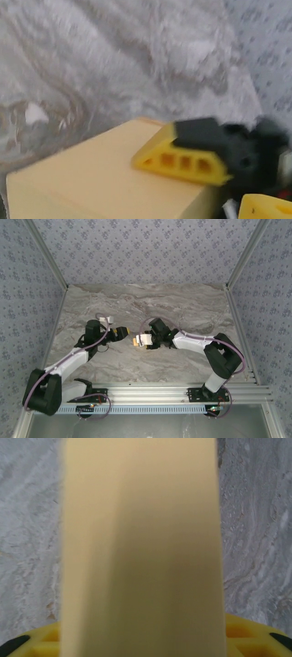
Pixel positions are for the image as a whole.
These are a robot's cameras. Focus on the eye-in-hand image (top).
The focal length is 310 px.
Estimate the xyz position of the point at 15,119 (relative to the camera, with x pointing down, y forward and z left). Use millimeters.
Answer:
(7, 224, 99)

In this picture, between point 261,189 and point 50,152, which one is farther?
point 50,152

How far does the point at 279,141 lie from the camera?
0.660 feet

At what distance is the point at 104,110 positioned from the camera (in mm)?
305

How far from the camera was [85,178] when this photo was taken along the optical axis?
0.191 m

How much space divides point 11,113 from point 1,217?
0.146 meters

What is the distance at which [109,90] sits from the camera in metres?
0.320

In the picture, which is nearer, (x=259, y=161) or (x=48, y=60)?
(x=259, y=161)

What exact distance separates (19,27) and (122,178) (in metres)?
0.156

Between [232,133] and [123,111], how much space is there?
13.3 cm

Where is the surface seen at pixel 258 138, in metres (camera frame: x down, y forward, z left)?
(0.018, 0.204, -0.071)

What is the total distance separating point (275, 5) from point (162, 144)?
0.657m

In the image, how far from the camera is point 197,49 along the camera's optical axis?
53.1 centimetres

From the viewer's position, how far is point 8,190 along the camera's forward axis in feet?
0.628

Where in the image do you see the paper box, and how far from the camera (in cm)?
[95,209], 16.4 cm

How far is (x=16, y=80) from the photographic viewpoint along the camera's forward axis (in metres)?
0.234

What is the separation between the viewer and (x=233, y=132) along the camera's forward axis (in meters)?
0.228

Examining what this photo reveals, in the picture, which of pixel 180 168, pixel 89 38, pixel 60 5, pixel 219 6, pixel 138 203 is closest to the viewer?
pixel 138 203
